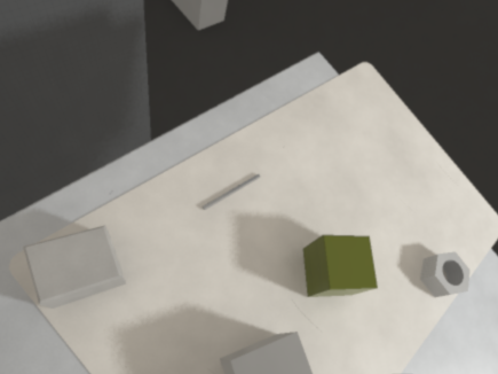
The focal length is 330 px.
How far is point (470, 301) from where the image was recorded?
0.977 ft

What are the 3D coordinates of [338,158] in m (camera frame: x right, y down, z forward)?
(0.093, -0.026, 0.332)

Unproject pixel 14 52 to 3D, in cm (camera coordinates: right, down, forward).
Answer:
(-33.2, -18.8, 56.6)

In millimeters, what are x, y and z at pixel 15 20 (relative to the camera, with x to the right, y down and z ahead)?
(-307, -218, 533)

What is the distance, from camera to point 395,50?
6.445 ft

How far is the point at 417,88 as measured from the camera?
6.153ft

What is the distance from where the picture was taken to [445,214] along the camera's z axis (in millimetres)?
335

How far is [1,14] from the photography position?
1.695ft

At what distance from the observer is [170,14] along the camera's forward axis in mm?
1639

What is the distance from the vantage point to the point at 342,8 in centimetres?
198.6

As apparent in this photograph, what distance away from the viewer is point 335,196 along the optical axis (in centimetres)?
31.2

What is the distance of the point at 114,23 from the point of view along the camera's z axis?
642 millimetres
